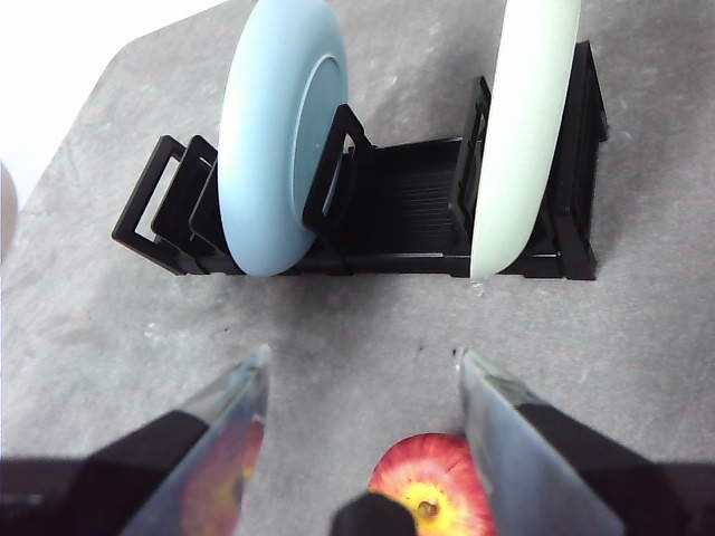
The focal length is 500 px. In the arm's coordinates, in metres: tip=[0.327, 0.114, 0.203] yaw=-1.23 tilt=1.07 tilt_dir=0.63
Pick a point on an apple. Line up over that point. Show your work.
Apple: at (430, 491)
Going straight down, the gripper lands at: (524, 501)
Gap right in the image ≈ -0.032 m
Gap up in the image ≈ -0.004 m
Image right, in the arm's axes = (cos(yaw), sin(yaw)) = (cos(-1.23), sin(-1.23)) = (0.334, -0.942)
Image up, in the arm's axes = (-sin(yaw), cos(yaw)) = (0.942, 0.334)
Move = gap right * image right + gap up * image up = -0.032 * (0.334, -0.942) + (-0.004) * (0.942, 0.334) = (-0.014, 0.029) m
Target = tip + move = (0.327, 0.114) + (-0.014, 0.029) = (0.313, 0.143) m
Length of the move = sqrt((-0.014)^2 + 0.029^2) = 0.032 m
Already lined up (within 0.02 m)? 0.032 >= 0.02, so no
